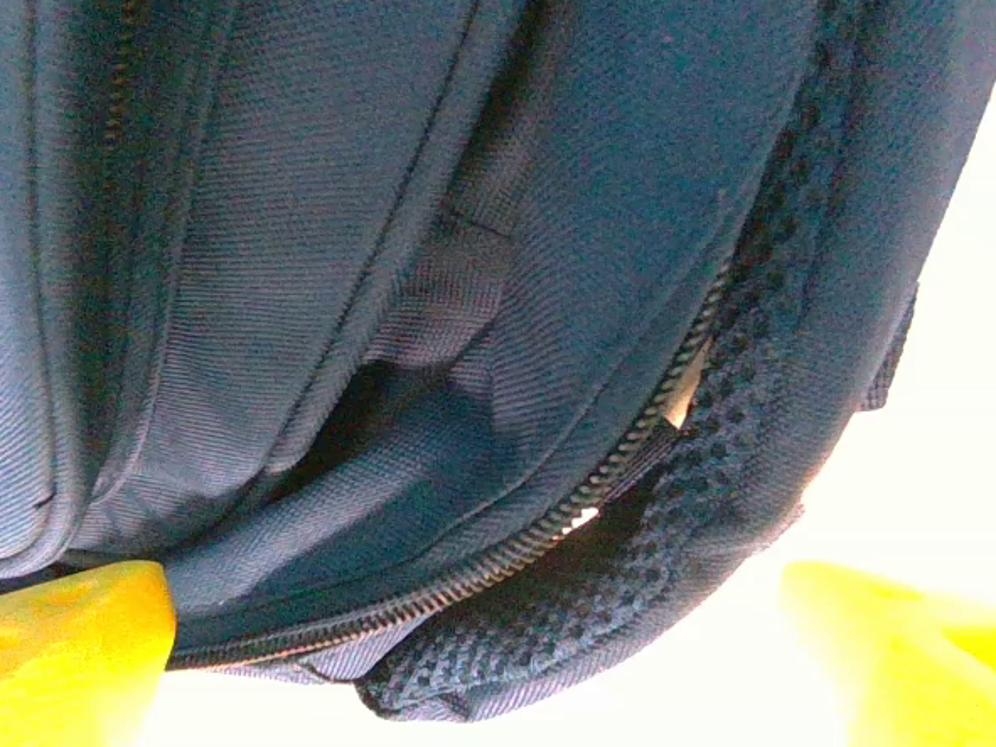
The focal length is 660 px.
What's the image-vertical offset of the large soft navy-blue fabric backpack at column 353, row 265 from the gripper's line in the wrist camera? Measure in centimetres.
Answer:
up by 4.3 cm
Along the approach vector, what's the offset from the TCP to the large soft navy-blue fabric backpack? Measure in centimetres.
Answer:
about 1.7 cm
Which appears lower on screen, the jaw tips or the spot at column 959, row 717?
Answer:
the spot at column 959, row 717
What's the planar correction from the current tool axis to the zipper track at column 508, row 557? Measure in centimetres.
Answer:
right by 0.6 cm and up by 0.5 cm
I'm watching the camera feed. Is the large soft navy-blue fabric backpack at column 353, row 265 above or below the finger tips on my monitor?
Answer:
above
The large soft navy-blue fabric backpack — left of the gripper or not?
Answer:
yes
